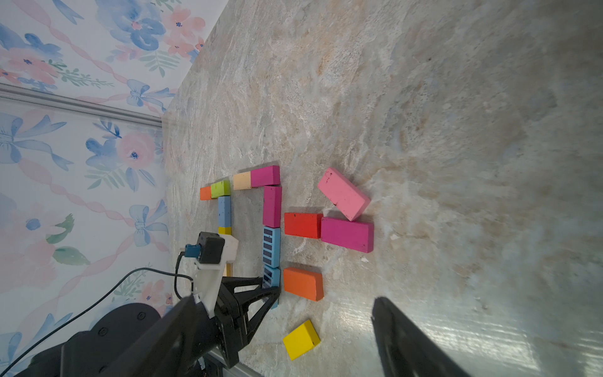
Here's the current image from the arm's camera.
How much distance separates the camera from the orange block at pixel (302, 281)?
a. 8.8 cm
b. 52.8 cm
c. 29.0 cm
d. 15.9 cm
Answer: c
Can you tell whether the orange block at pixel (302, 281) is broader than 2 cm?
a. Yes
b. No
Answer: a
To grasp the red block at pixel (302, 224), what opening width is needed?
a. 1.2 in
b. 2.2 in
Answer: a
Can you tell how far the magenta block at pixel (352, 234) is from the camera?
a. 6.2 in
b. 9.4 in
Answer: b
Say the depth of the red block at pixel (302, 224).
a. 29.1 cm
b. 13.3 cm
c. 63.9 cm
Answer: a
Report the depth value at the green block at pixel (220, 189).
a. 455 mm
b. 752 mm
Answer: a
